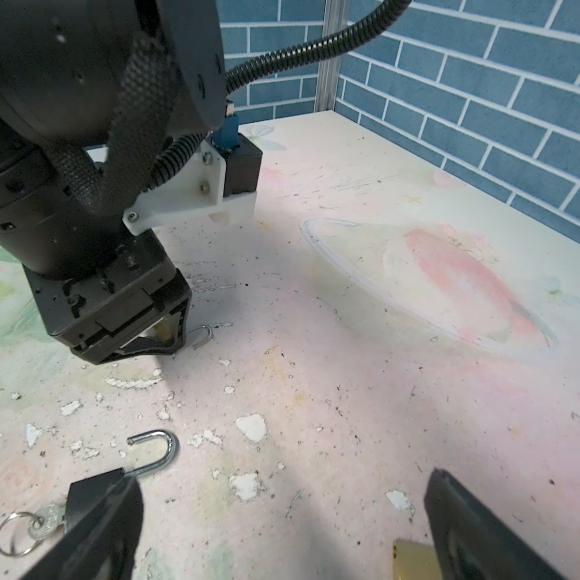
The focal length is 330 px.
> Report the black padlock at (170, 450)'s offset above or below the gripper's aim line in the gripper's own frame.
The gripper should go 8.6 centimeters down.
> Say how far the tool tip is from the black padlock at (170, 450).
I estimate 14.0 centimeters.
